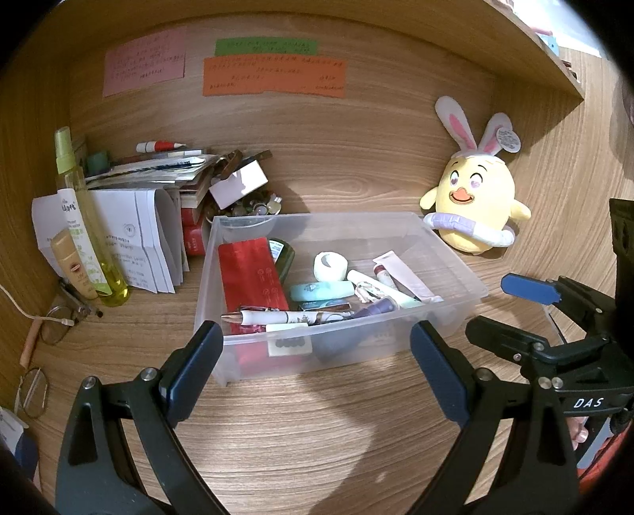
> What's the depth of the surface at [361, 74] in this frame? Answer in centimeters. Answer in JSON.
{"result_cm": 29.0}
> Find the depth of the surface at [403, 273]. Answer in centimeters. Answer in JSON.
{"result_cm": 29.4}
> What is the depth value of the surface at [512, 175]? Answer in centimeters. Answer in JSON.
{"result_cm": 32.9}
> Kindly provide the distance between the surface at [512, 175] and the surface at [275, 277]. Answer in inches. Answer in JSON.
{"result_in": 17.9}
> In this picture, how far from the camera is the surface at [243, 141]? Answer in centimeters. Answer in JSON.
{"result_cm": 32.2}
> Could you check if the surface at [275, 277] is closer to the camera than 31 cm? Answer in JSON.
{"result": true}
